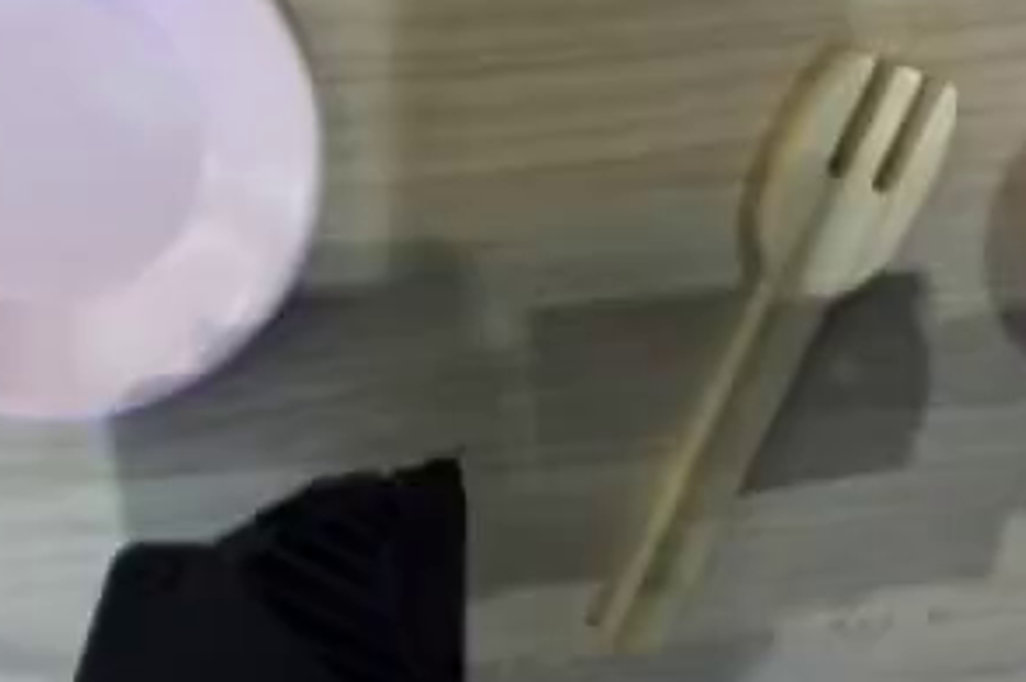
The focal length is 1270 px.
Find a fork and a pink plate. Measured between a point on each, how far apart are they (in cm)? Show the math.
Fork: pixel (779, 320), depth ≈ 21.8 cm
Pink plate: pixel (22, 127), depth ≈ 18.1 cm
Gap in the image plane ≈ 11.9 cm
Depth gap = 21.8 - 18.1 = 3.7 cm
Total distance = sqrt(gap in the image plane^2 + depth gap^2) = sqrt(11.9^2 + 3.7^2) = 12.5 cm
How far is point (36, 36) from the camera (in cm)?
17.6
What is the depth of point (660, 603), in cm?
24.0
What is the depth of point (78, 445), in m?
0.208
